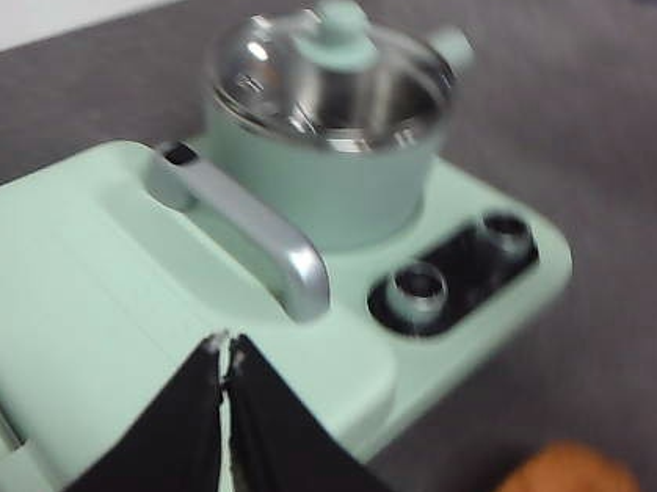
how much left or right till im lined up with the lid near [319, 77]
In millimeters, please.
Roughly 57 mm right.
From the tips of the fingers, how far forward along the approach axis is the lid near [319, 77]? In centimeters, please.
I'd say 32.9 cm.
